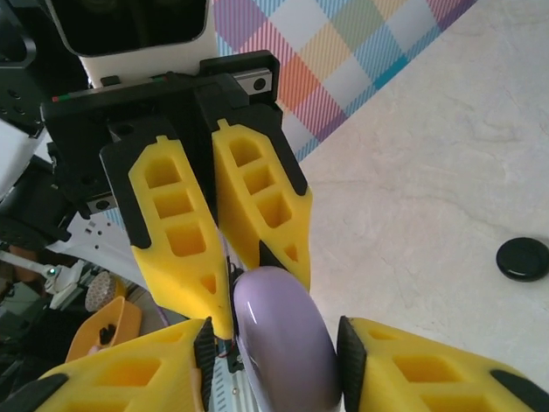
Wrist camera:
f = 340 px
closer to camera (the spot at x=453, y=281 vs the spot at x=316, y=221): the spot at x=453, y=281
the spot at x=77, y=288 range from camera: 1.281 m
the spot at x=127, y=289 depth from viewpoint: 0.998 m
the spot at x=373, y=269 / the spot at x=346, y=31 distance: 0.493 m
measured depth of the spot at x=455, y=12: 0.736 m
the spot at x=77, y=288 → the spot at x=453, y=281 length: 1.314 m
